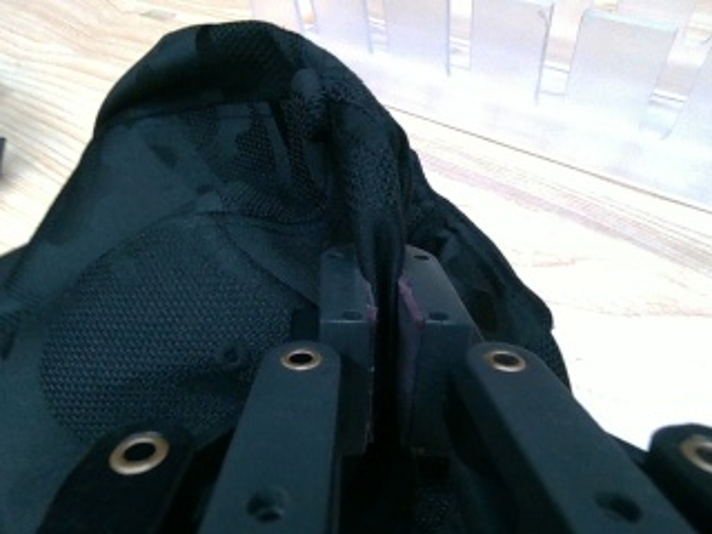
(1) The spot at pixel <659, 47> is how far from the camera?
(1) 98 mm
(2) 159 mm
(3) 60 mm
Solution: 2
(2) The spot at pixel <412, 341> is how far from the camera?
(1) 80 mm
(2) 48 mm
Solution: 1
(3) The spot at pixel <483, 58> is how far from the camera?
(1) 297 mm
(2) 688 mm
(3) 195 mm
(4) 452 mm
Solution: 3
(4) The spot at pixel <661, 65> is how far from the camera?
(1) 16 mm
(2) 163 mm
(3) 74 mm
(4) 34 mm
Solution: 2
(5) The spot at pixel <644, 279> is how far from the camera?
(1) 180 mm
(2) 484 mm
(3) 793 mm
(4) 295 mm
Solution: 1
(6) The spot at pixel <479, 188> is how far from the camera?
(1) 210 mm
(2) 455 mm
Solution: 1
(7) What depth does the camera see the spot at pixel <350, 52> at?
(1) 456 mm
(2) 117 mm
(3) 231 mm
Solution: 3
